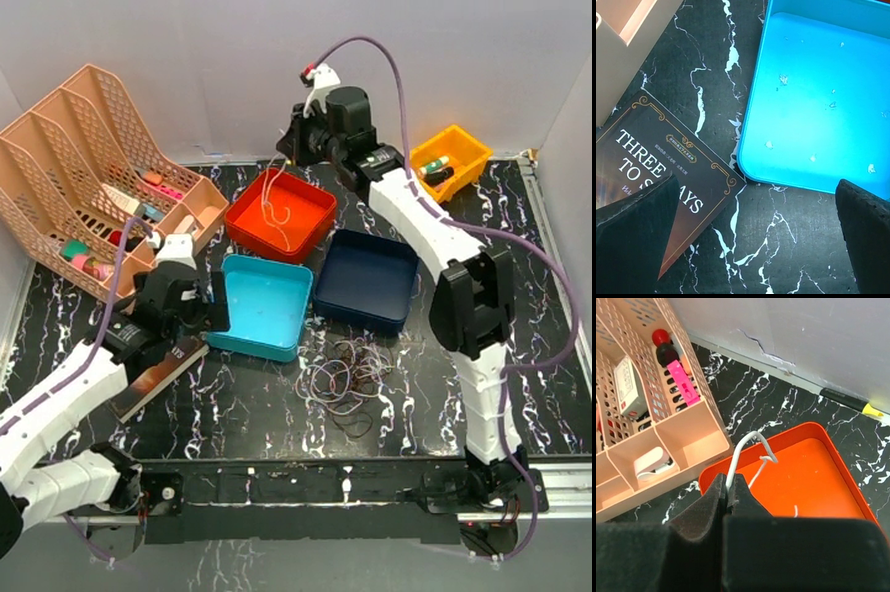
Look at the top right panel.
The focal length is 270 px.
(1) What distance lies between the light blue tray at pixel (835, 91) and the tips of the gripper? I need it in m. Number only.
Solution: 0.185
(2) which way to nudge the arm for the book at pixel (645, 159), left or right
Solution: left
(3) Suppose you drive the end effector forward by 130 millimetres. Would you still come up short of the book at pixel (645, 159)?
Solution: No.
